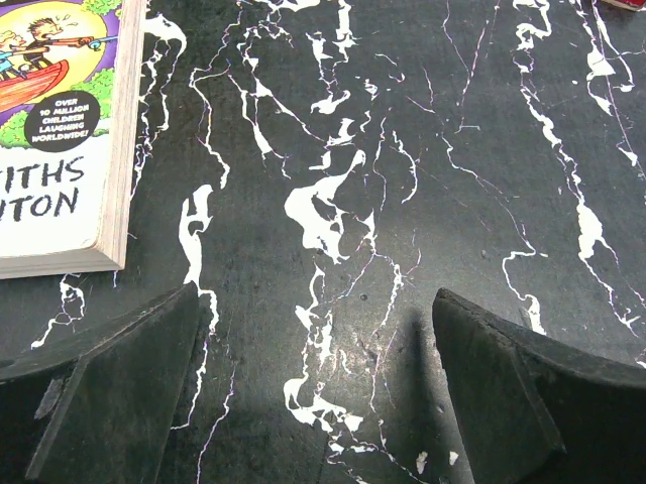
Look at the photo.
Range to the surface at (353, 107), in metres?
Roughly 0.201 m.
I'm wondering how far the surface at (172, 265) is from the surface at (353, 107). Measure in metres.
0.117 m or so.
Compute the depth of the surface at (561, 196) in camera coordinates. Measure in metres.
0.186 m.
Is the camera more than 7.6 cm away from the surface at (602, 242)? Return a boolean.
True
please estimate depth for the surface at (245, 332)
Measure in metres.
0.155 m.
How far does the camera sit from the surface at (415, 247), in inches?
Around 6.8 in.
